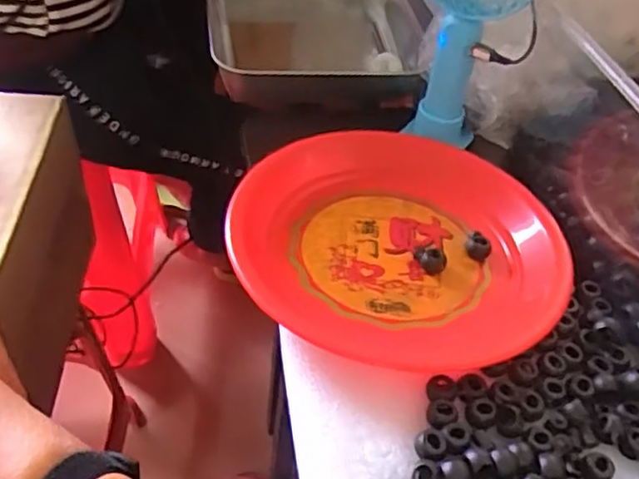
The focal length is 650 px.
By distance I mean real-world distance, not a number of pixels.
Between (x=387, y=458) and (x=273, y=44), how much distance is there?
0.583 meters

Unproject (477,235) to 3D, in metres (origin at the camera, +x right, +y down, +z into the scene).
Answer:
(0.114, -0.003, 0.472)

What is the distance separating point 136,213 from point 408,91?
3.122 feet

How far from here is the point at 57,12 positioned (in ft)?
2.550

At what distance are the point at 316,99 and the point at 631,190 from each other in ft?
0.883

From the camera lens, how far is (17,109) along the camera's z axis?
2.178 feet

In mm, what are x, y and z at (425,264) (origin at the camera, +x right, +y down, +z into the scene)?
(74, 17, 453)

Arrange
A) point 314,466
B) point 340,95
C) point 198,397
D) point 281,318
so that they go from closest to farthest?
point 314,466 < point 281,318 < point 340,95 < point 198,397

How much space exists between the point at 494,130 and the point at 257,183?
0.755ft

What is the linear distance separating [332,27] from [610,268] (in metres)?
0.463

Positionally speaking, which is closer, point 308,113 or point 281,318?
point 281,318

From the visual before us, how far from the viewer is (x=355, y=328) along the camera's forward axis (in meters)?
0.405

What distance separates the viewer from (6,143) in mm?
624

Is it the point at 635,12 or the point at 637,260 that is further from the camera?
the point at 635,12

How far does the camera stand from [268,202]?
474 millimetres

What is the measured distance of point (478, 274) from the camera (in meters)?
0.462

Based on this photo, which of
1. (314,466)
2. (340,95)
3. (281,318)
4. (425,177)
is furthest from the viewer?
(340,95)

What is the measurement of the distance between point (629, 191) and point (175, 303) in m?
1.021

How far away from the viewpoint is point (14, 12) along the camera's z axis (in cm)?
76.0

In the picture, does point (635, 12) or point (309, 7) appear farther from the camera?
point (309, 7)

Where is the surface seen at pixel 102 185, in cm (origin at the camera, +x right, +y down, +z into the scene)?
(-35.9, -9.0, 108.4)

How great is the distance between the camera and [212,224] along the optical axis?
3.502 feet

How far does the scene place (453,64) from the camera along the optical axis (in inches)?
20.63
